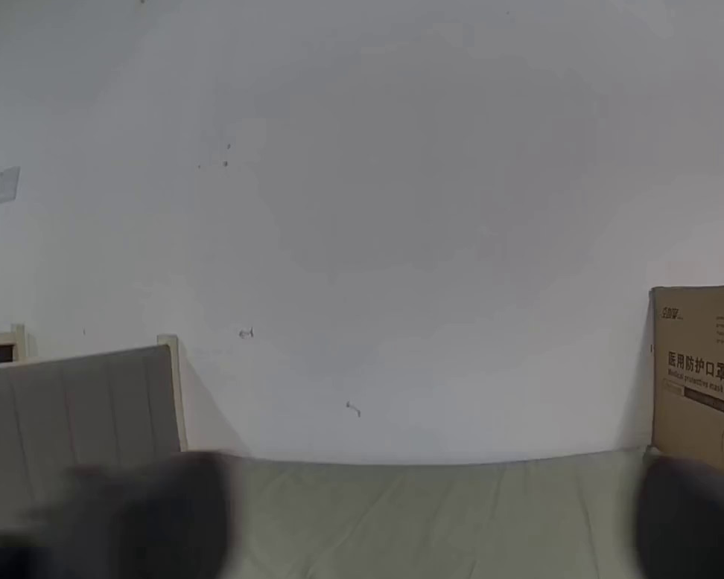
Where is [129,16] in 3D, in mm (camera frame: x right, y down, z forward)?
(-1093, -1164, 1459)

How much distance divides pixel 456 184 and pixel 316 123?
488 millimetres

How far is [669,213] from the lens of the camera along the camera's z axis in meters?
1.070

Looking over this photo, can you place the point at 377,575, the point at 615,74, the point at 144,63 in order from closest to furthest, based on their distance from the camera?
1. the point at 377,575
2. the point at 615,74
3. the point at 144,63

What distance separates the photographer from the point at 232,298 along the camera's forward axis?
131.0 centimetres

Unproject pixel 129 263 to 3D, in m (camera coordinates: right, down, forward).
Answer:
(-0.838, -0.082, 1.388)

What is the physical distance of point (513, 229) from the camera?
1164mm

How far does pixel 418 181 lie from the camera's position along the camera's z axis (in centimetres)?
121.7

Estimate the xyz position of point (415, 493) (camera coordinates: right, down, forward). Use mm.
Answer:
(117, 508, 970)

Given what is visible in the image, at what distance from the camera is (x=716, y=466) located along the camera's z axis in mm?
693

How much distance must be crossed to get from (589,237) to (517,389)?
503 millimetres

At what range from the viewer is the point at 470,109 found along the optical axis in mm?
1194

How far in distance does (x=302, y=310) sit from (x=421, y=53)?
2.974 feet

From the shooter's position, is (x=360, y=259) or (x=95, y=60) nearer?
(x=360, y=259)

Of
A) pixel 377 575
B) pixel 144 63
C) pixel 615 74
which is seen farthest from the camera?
pixel 144 63

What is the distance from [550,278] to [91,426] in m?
1.295

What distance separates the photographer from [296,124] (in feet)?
4.234

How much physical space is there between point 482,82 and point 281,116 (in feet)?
2.152

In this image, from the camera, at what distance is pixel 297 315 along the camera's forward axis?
1270mm

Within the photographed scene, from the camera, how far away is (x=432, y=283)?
1202 mm

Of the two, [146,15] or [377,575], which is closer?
[377,575]

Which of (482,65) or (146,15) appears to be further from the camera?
(146,15)

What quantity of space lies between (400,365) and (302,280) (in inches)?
14.99
